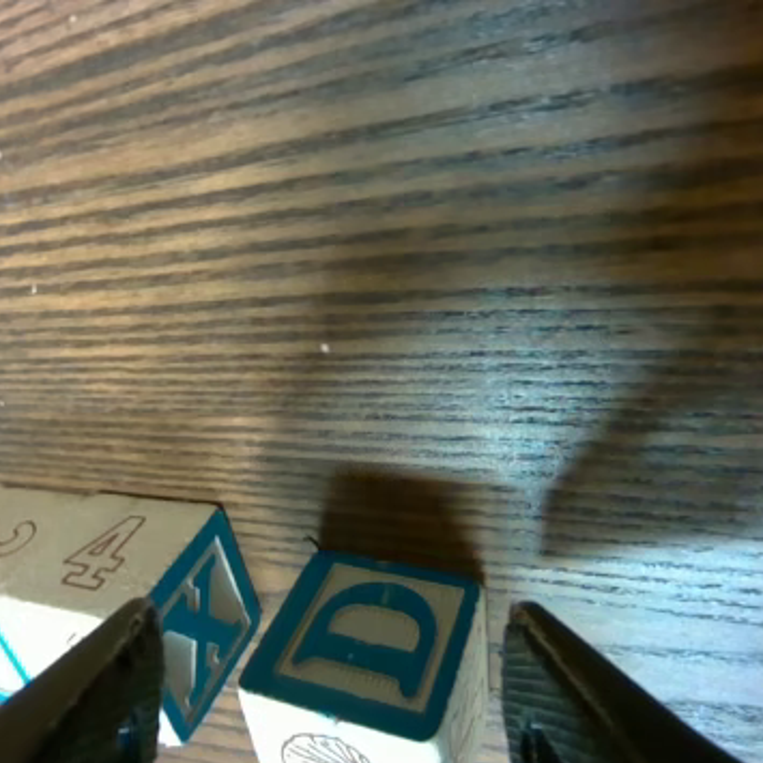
1. distance gripper fingertips→the blue-and-white block at pixel (366, 673)?
0.8 centimetres
